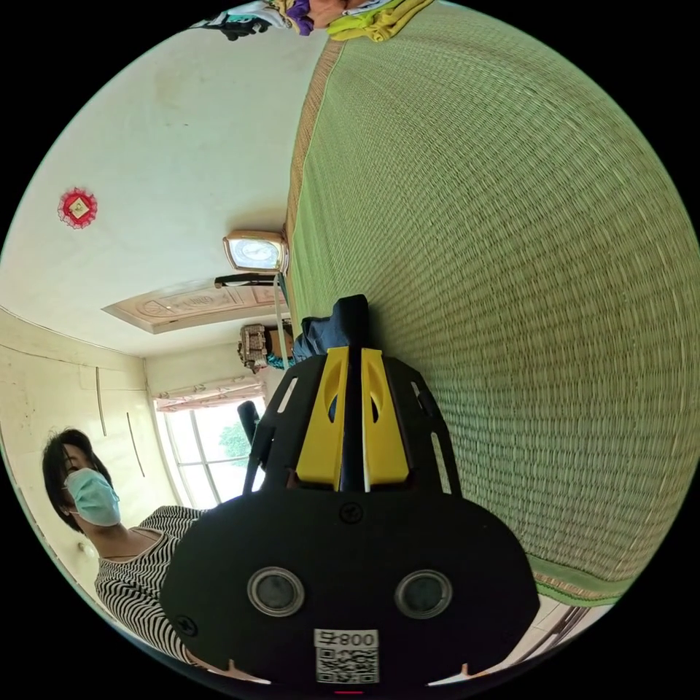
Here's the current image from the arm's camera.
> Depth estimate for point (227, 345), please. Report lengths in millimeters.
3727 millimeters
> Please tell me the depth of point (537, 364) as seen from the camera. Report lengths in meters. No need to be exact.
0.08 meters
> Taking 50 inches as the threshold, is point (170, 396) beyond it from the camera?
yes
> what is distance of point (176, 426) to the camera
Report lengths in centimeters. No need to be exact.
338 centimeters
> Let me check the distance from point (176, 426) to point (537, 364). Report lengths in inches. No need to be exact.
213 inches
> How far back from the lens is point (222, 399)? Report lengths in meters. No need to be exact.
3.61 meters
